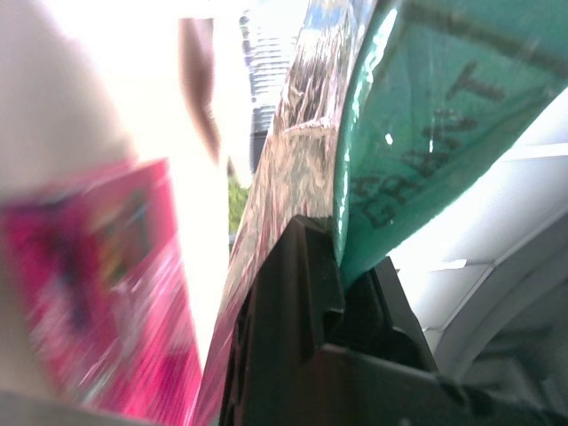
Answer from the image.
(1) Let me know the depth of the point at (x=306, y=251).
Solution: 2.6 inches.
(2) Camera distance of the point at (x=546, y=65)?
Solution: 2.7 inches.
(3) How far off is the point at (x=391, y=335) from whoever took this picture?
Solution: 2.5 inches.
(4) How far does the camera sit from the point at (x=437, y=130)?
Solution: 2.6 inches.
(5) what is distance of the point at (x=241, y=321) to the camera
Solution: 2.8 inches.
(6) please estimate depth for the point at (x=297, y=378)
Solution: 2.2 inches.
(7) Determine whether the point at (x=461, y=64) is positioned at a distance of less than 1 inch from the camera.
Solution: No.
